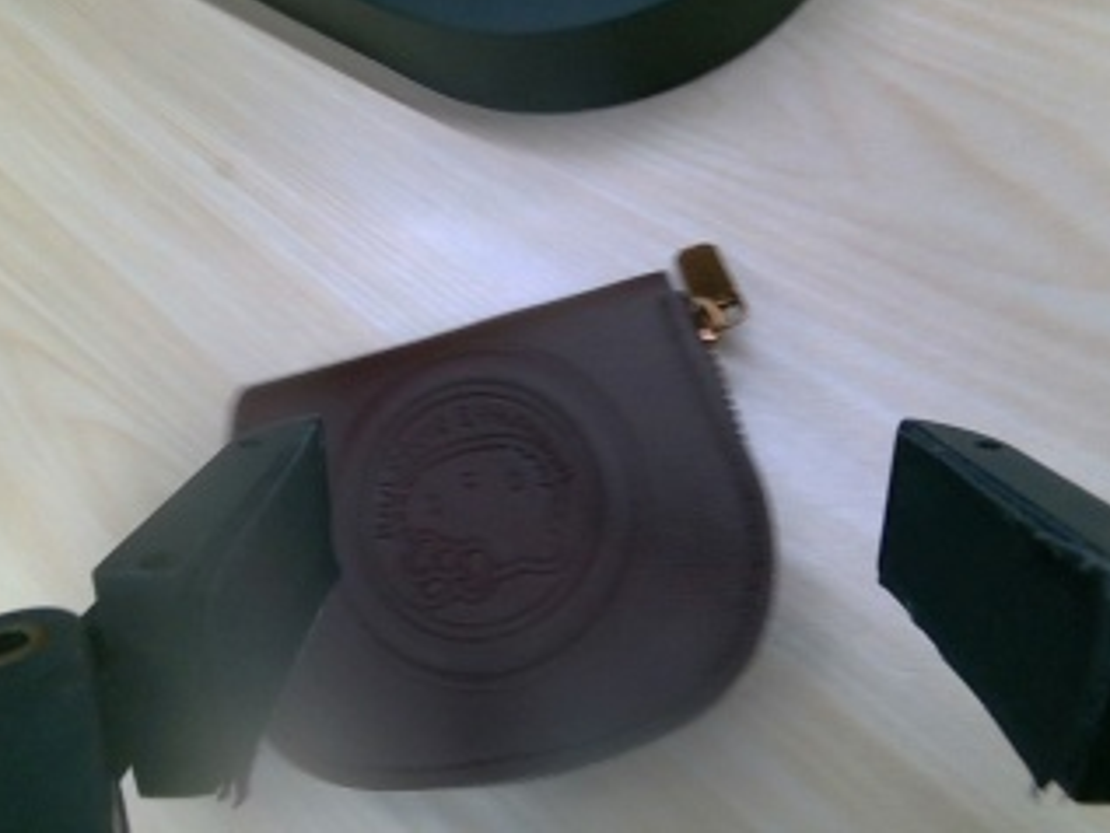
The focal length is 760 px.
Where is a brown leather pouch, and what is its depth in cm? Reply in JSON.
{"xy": [540, 621], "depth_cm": 13.7}
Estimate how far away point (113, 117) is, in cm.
23.4
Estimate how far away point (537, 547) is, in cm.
14.0
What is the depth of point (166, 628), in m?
0.065
